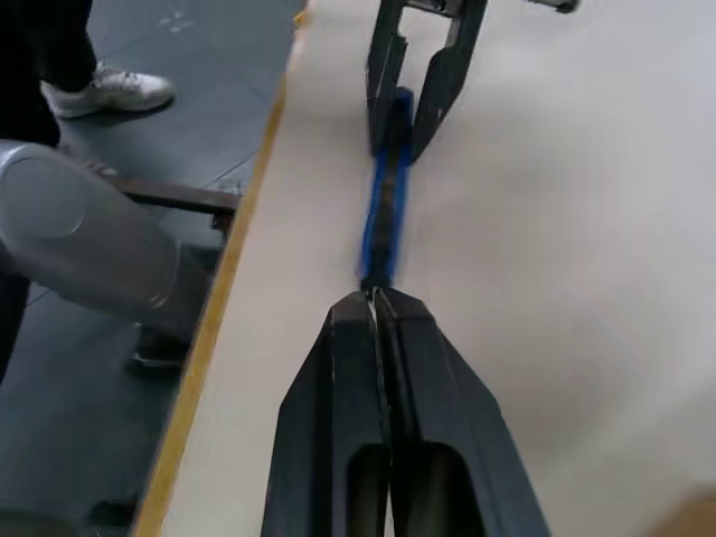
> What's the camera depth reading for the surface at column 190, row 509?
about 0.134m
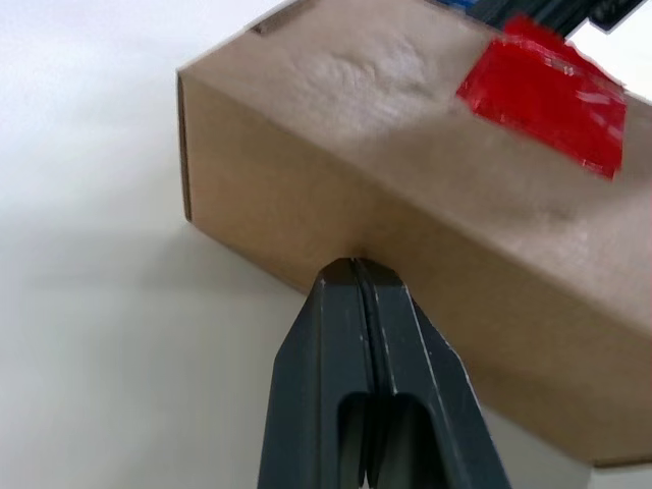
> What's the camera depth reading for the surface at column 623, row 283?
about 0.079m
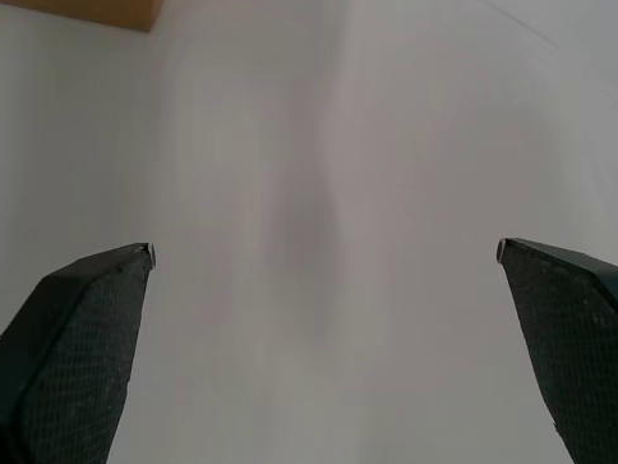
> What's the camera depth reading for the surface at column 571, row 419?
about 0.076m
